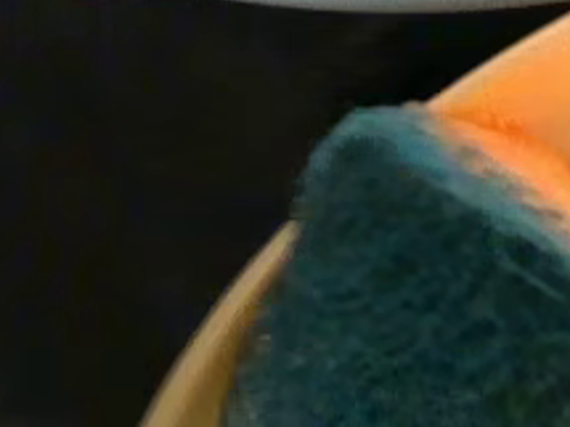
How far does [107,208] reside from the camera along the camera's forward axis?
0.322 feet

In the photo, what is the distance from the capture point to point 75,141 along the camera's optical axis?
98 mm

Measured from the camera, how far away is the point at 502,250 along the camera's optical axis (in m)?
0.073

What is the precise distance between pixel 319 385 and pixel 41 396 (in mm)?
41

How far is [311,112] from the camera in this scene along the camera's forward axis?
0.094m

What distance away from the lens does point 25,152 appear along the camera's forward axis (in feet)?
0.323

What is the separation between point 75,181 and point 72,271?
10mm

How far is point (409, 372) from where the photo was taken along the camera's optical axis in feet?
0.245

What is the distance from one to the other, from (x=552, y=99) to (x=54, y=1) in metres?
0.054

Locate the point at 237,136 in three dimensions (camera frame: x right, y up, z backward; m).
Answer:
(-0.005, 0.008, -0.095)

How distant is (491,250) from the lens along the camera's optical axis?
2.89 inches

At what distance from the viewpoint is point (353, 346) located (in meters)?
0.076

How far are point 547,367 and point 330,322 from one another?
0.063ft

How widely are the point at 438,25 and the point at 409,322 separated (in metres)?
0.035

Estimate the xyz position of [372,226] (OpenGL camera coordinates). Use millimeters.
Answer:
(8, -1, -76)

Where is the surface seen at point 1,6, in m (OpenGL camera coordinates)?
(-0.031, 0.022, -0.097)

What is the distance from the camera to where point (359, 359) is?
2.99 inches

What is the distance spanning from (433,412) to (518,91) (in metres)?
0.037
